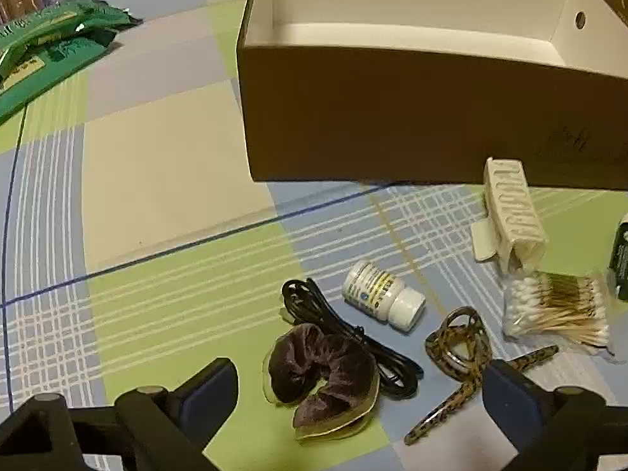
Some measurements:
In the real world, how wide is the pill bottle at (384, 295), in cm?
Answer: 2.8cm
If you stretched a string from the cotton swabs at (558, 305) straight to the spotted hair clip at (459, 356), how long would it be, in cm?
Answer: 7.1cm
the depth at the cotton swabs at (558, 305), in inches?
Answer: 10.8in
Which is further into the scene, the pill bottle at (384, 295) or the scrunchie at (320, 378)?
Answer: the pill bottle
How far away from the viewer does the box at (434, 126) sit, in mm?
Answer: 307mm
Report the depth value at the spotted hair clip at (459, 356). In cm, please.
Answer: 26.9cm
